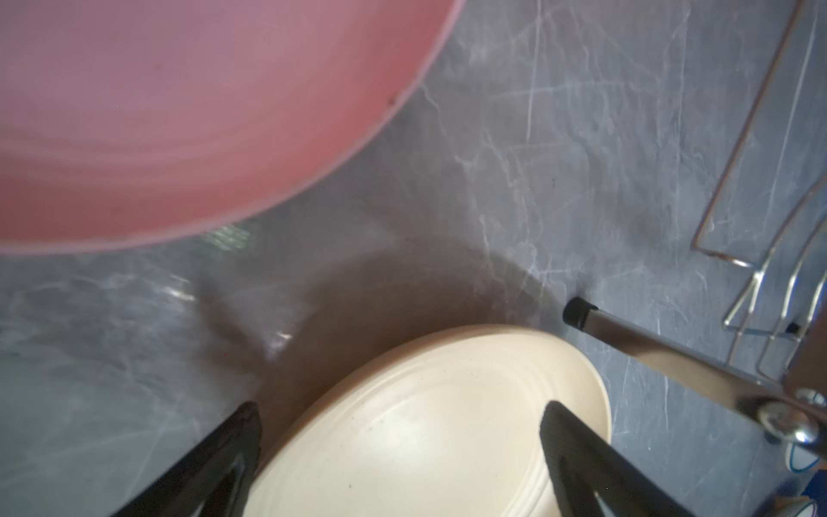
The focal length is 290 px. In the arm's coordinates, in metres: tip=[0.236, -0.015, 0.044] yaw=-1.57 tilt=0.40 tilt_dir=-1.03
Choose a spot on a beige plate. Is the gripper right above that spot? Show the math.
Beige plate: at (420, 438)
Going straight down, the gripper lands at: (372, 356)
Gap right in the image ≈ 0.020 m
Gap up in the image ≈ -0.040 m
Image right, in the arm's axes = (cos(yaw), sin(yaw)) = (cos(-1.57), sin(-1.57)) = (0.001, -1.000)
Image up, in the arm's axes = (-sin(yaw), cos(yaw)) = (1.000, 0.001)
Move = gap right * image right + gap up * image up = 0.020 * (0.001, -1.000) + (-0.040) * (1.000, 0.001) = (-0.040, -0.020) m
New position = tip + move = (0.236, -0.015) + (-0.040, -0.020) = (0.196, -0.035) m
Distance to move = sqrt((-0.040)^2 + (-0.020)^2) = 0.045 m
Lined up (within 0.02 m)? 0.045 >= 0.02, so no
